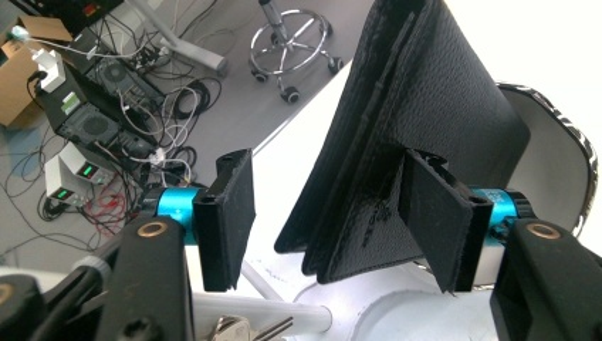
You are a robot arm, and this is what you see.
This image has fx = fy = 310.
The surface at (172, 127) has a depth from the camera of 139.5 cm.
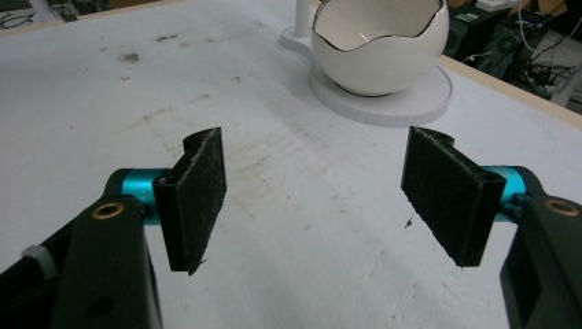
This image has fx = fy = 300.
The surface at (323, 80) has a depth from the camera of 34.5 cm.
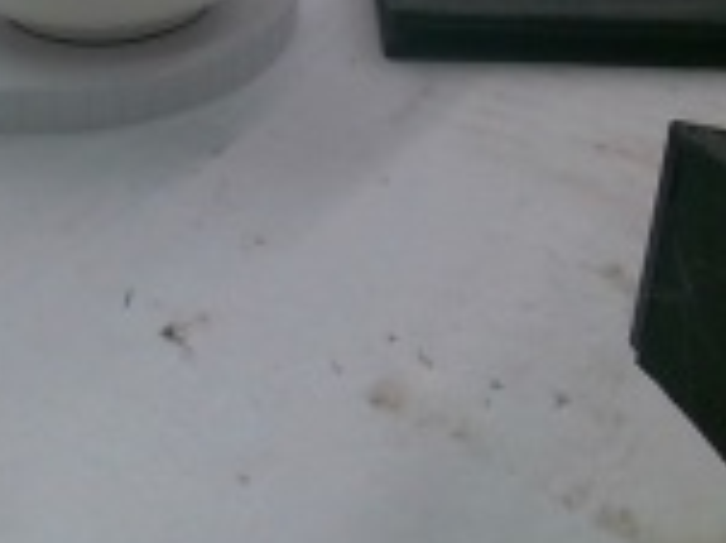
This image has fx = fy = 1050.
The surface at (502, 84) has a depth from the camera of 35.0 cm.
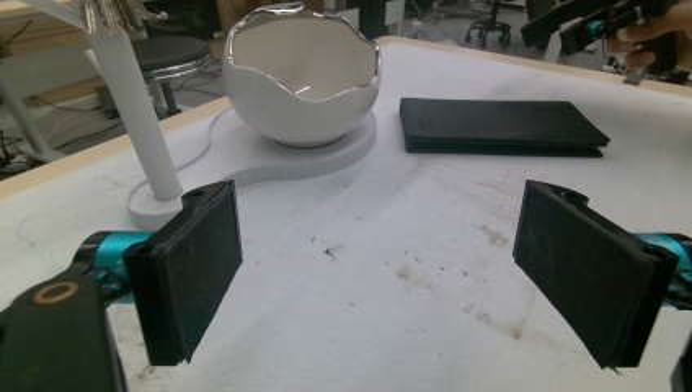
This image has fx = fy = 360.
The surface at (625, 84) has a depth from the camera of 50.4 cm.
